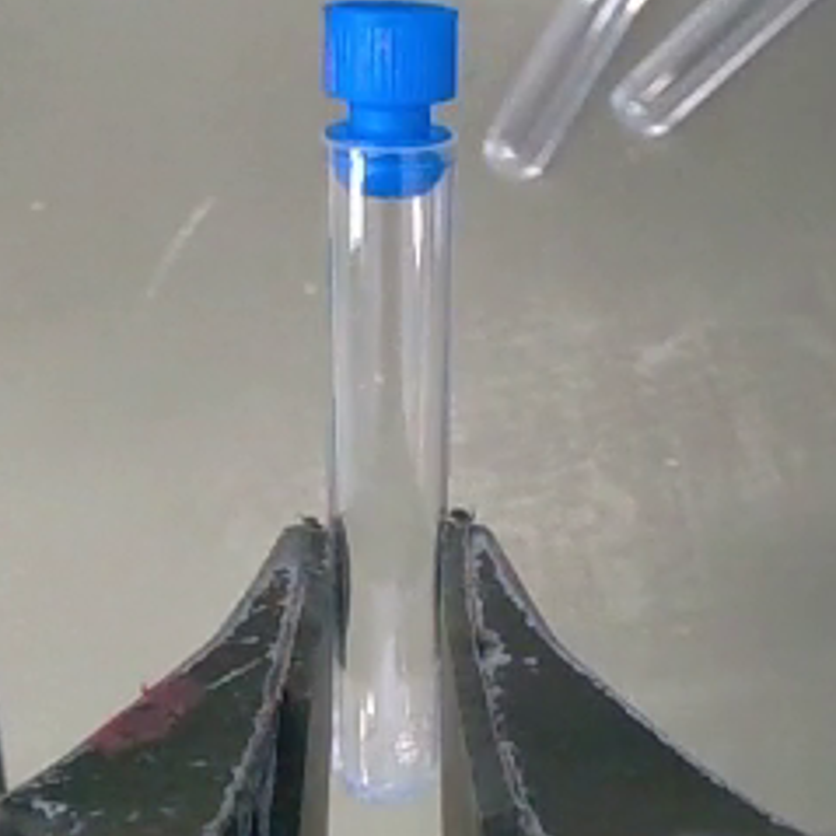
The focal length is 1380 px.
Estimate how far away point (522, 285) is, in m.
0.283
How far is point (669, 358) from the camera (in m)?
0.272
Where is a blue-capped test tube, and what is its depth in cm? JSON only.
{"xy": [397, 50], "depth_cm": 12.0}
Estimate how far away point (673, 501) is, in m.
0.270
